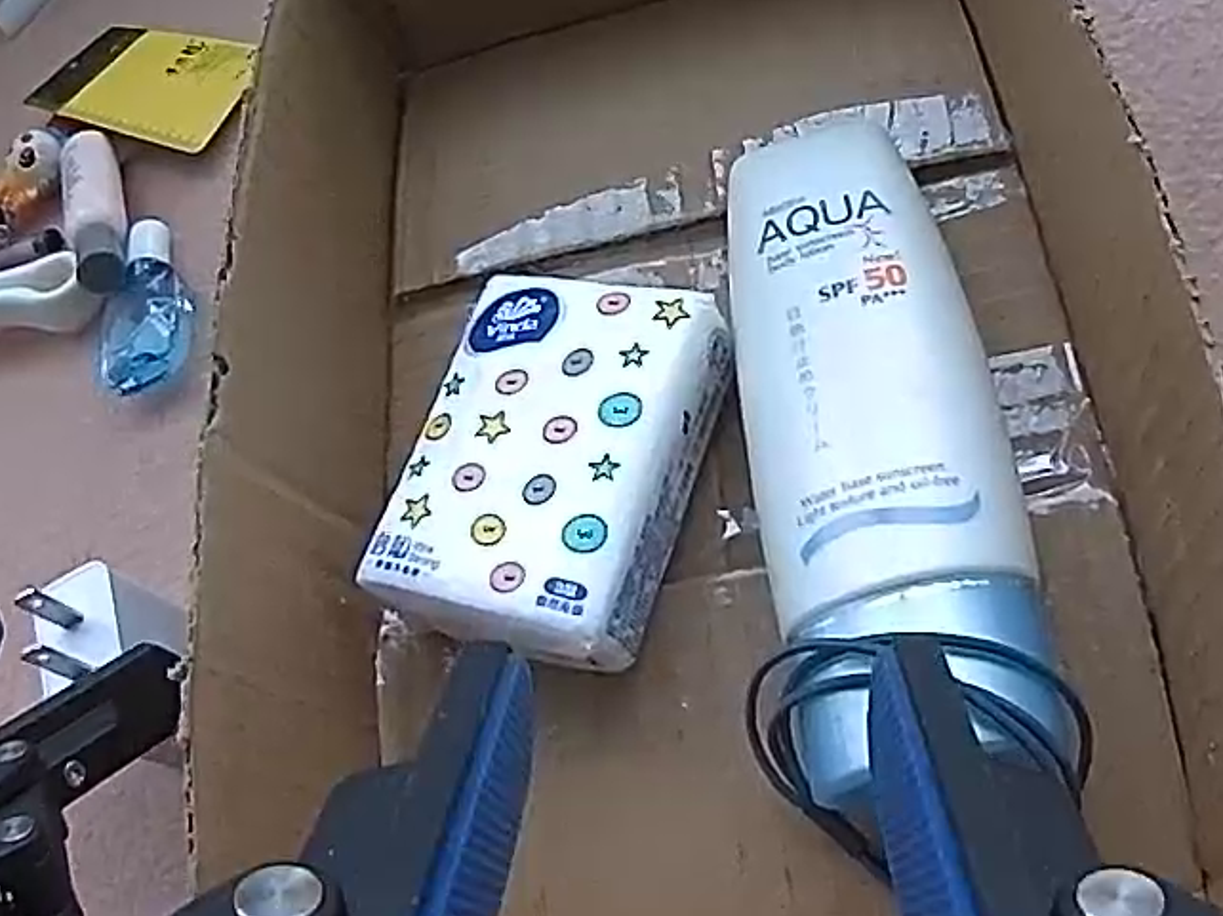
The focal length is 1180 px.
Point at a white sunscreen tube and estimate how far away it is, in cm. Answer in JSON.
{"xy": [884, 480], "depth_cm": 18.6}
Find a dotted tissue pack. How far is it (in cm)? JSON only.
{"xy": [536, 507], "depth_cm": 20.7}
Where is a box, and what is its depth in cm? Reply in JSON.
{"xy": [524, 50], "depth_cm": 30.1}
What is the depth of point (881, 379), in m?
0.198
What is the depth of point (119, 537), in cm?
28.4
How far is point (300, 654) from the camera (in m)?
0.205
